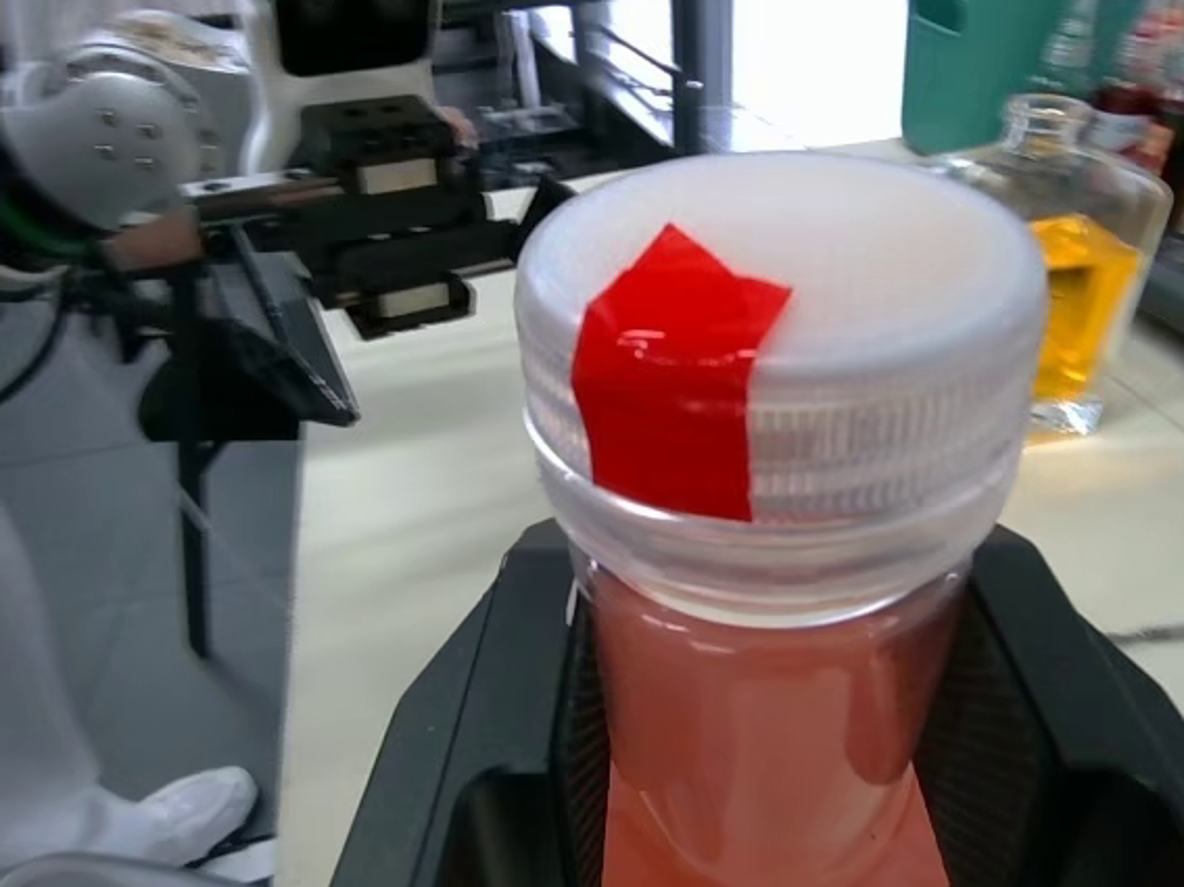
I need the width of the white cap at 888,524. Give it in millimeters.
37 mm.
Camera-to-white cap at 888,524 range, in millimeters?
58 mm.
